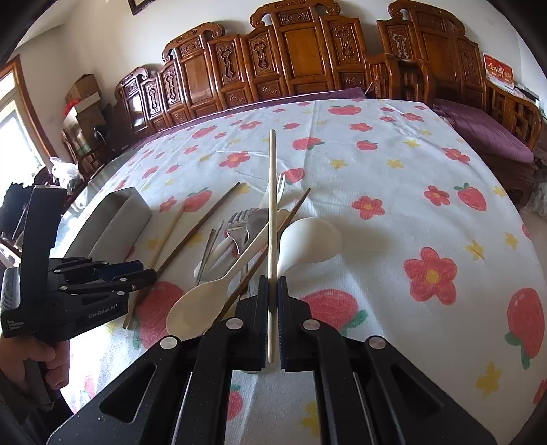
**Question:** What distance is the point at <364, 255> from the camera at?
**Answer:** 17.1cm

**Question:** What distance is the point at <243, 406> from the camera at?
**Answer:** 11.1cm

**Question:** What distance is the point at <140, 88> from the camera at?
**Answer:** 117.0cm

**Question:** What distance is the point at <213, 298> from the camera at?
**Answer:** 16.0cm

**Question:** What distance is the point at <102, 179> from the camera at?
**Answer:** 63.9cm

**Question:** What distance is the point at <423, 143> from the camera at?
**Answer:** 26.4cm

